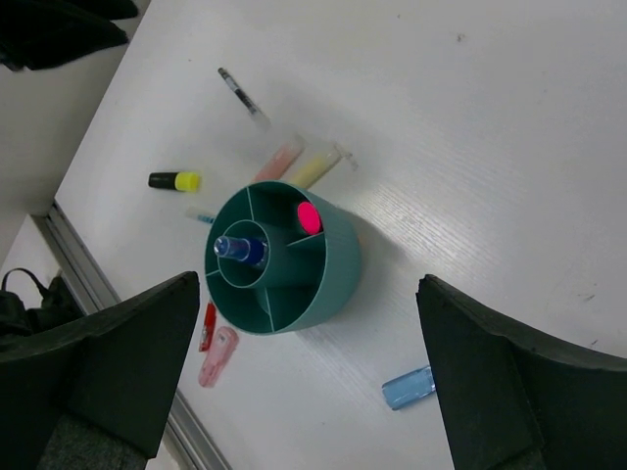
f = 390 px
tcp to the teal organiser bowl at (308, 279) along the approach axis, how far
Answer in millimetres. 136 mm forward.
